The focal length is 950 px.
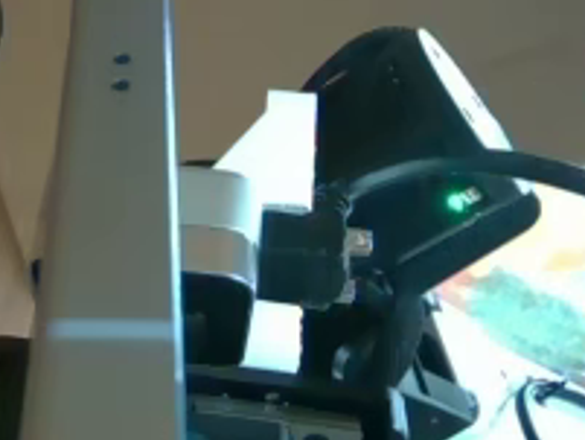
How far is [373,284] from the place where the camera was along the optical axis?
0.294 metres

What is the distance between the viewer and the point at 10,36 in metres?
0.913

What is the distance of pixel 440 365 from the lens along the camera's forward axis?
13.96 inches

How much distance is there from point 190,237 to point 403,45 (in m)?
0.126

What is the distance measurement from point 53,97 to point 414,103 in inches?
29.47

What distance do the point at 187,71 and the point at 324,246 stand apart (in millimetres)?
806

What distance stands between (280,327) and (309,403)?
0.022 metres

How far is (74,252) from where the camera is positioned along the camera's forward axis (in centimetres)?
8.3

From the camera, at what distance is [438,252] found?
0.284 metres

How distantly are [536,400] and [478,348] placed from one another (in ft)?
0.100

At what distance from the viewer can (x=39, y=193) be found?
1.006 metres

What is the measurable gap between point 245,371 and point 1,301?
742 millimetres

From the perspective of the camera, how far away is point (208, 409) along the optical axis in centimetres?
21.6

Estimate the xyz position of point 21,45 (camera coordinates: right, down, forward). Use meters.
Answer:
(-0.274, -0.177, 0.920)

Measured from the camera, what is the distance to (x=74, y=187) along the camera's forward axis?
0.290 ft

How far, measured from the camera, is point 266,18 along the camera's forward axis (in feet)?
3.097

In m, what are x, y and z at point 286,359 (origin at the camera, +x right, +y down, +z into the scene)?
(-0.002, 0.032, 0.227)

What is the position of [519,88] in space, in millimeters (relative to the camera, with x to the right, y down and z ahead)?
(231, -139, 1039)
